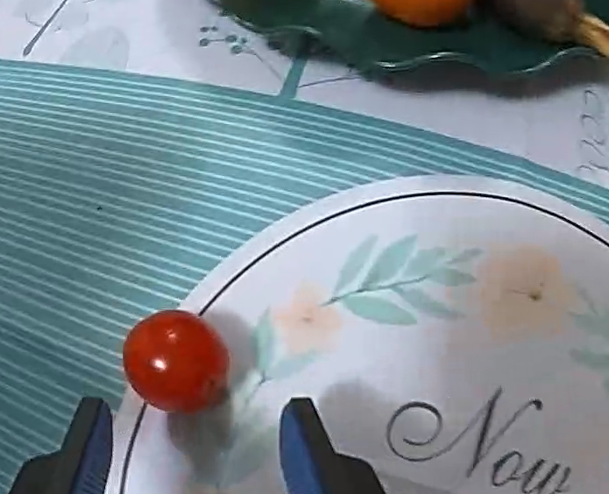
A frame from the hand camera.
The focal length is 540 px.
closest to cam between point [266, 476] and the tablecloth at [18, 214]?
I'd say point [266, 476].
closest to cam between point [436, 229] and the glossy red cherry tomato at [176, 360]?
I'd say the glossy red cherry tomato at [176, 360].
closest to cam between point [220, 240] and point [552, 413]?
I'd say point [552, 413].
